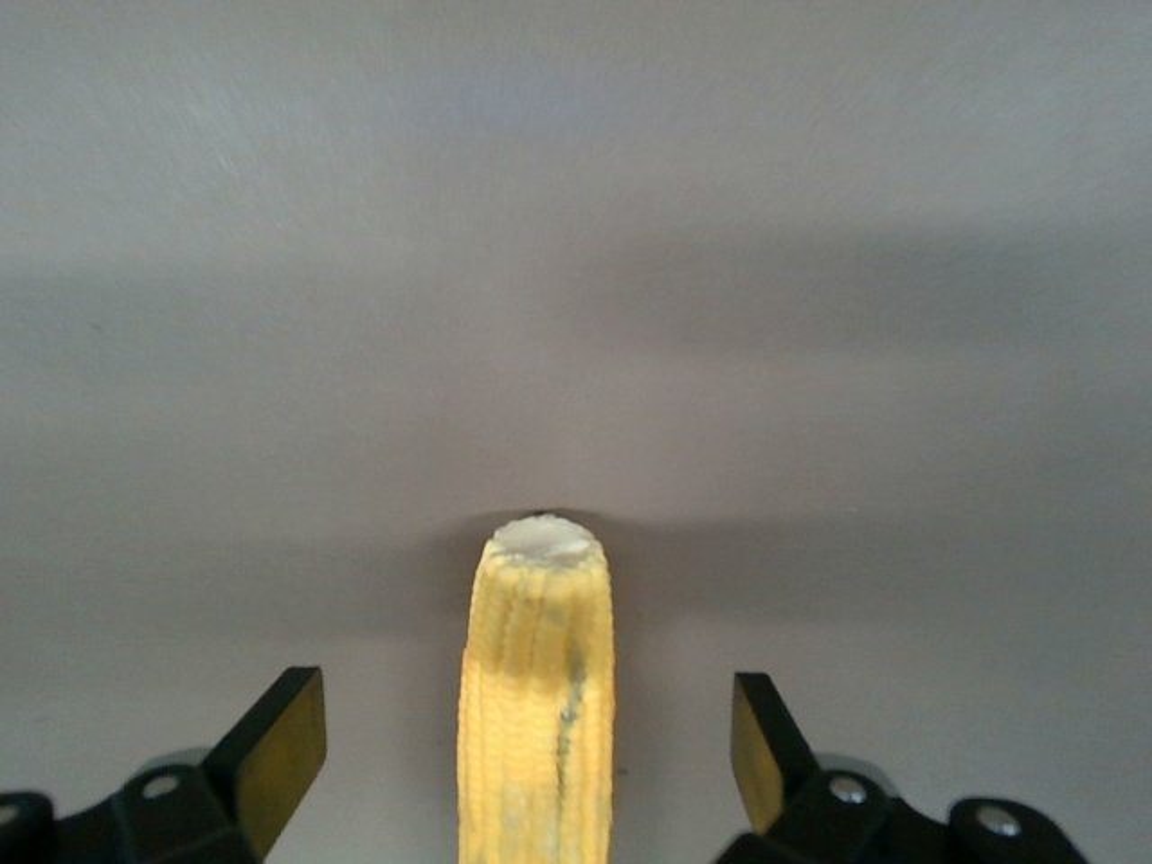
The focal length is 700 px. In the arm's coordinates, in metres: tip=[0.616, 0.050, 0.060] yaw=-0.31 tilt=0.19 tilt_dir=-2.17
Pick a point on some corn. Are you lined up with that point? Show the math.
Corn: pixel (537, 692)
Going straight down, the gripper lands at: (544, 627)
Gap right in the image ≈ -0.001 m
Gap up in the image ≈ -0.018 m
Image right, in the arm's axes = (cos(yaw), sin(yaw)) = (cos(-0.31), sin(-0.31)) = (0.952, -0.305)
Image up, in the arm's axes = (-sin(yaw), cos(yaw)) = (0.305, 0.952)
Move = gap right × image right + gap up × image up = -0.001 × (0.952, -0.305) + (-0.018) × (0.305, 0.952) = (-0.006, -0.017) m
Target = tip + move = (0.616, 0.050) + (-0.006, -0.017) = (0.610, 0.033) m
Distance to move = √((-0.006)² + (-0.017)²) = 0.018 m
Lined up (within 0.02 m)? 0.018 < 0.02, so yes
